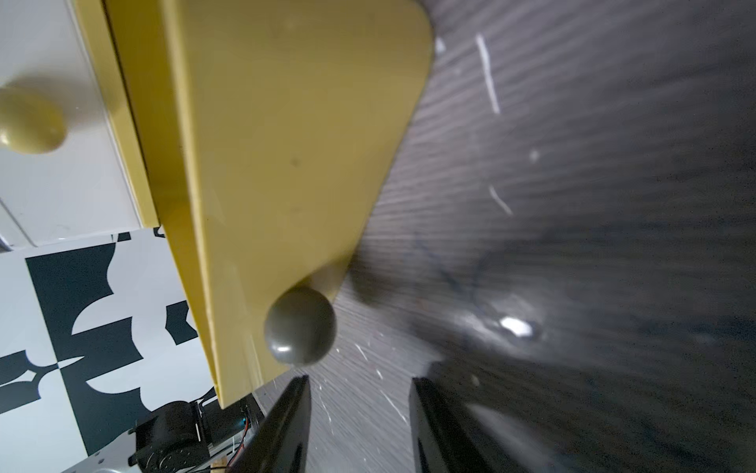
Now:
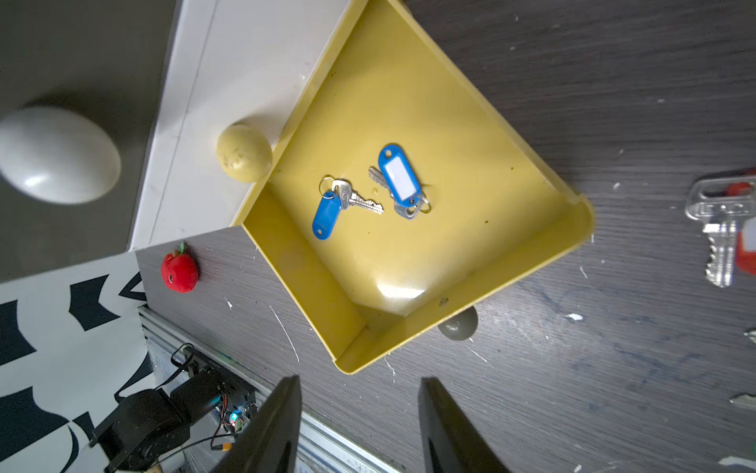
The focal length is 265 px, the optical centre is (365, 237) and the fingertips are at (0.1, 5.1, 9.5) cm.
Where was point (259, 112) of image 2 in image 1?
[30, 73]
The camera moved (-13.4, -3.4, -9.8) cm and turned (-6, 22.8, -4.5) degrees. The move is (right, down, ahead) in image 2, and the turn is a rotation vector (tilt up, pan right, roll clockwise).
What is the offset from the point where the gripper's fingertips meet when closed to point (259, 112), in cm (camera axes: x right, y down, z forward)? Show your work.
In image 1: (30, 73)
Lens distortion: small
Without the rotation = (30, 73) rotated by (6, -22.8, 4.5) degrees = (-699, -337)
Shift in x = -699 − 259 = -958 px
Pixels from centre = -699 − 365 = -1064 px
Depth = (focal length × move right − pixels from centre × move ahead) ÷ shift = (265 × (-13.4) − (-1064) × (-9.8)) ÷ (-958) = (-3551 − 10427.2) ÷ (-958) = -13978.2 ÷ (-958) = 14.6 cm
Right of the camera ≈ -5.9 cm
Down from the camera ≈ -6.4 cm
From the fingertips = (right, down, depth) − fingertips = (-5.9, -6.4, 14.6) − (0.1, 5.1, 9.5) = (-6.0, -11.5, 5.1) cm
Between the fingers? no
